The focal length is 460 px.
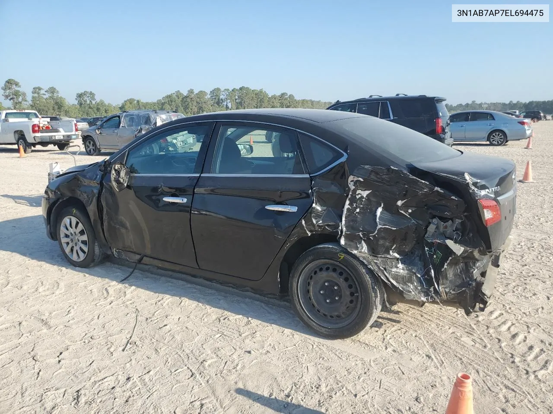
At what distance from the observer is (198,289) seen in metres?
4.69

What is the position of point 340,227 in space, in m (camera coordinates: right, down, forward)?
(0.49, 0.16, 3.49)

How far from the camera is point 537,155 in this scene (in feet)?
55.0

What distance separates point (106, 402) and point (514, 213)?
3454mm

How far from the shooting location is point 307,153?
3.74 m

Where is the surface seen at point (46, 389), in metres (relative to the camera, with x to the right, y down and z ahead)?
(-1.56, 1.24, 3.09)

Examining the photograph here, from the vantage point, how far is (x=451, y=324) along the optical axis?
386cm

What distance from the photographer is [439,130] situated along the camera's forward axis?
13.5 m

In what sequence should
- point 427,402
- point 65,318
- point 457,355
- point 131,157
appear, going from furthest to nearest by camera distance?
point 131,157
point 65,318
point 457,355
point 427,402

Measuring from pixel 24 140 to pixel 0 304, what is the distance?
1842 cm

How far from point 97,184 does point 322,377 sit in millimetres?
3250

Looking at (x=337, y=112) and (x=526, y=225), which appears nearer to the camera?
(x=337, y=112)

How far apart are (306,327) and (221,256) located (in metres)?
0.98

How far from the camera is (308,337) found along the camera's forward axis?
370 centimetres

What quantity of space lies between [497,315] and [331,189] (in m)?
1.89

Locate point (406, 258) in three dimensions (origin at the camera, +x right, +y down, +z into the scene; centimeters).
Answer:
(97, 38, 339)

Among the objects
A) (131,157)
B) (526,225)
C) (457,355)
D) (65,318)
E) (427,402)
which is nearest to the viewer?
(427,402)

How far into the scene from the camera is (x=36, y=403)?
2941 mm

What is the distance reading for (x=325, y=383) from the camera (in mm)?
3082

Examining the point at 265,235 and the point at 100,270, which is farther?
the point at 100,270

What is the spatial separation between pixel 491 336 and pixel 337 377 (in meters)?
1.38

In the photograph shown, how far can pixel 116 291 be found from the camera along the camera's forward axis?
466cm

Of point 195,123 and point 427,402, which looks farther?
point 195,123
